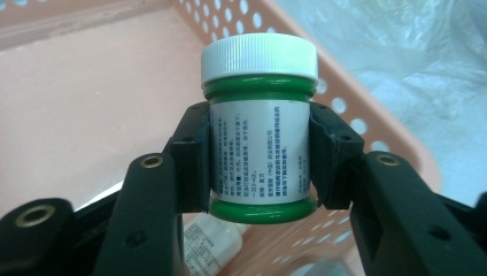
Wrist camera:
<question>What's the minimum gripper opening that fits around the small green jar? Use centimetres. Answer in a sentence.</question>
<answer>The small green jar measures 4 centimeters across.</answer>
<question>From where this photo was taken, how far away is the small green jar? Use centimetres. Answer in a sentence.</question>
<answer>The z-distance from the camera to the small green jar is 8 centimeters.</answer>
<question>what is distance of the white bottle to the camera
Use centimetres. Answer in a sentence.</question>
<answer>The depth at the white bottle is 13 centimeters.</answer>
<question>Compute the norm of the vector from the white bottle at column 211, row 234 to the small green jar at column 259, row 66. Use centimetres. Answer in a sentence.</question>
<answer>distance from the white bottle at column 211, row 234 to the small green jar at column 259, row 66 is roughly 9 centimeters</answer>
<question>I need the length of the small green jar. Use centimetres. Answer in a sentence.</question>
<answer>The maximum extent of the small green jar is roughly 6 centimeters.</answer>
